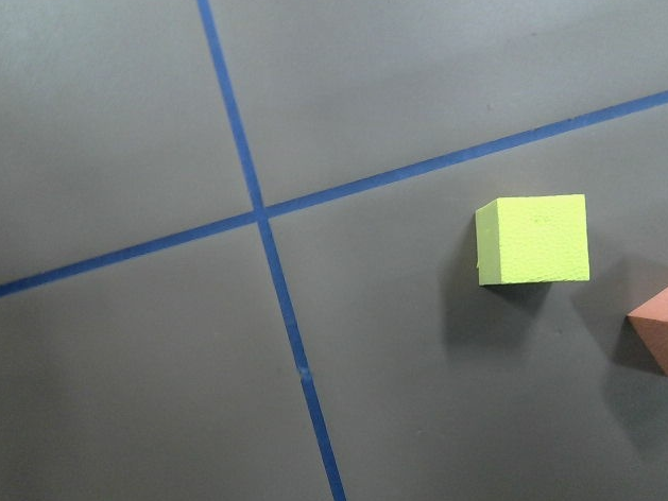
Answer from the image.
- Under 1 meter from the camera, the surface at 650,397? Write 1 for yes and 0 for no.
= 1
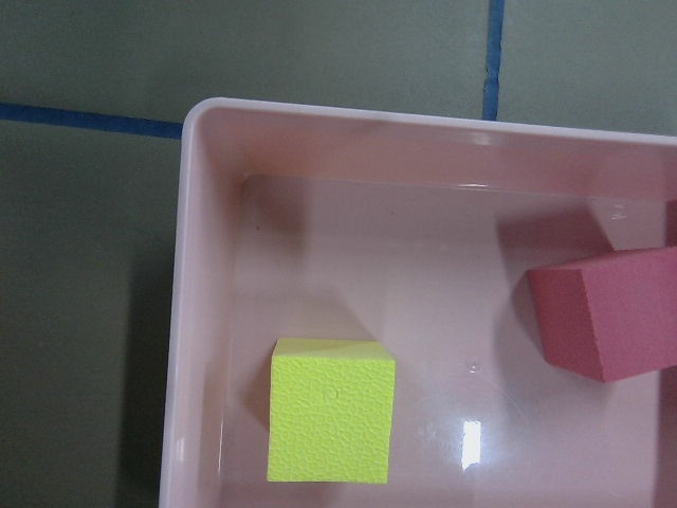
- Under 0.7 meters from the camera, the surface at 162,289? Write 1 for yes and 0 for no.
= 1
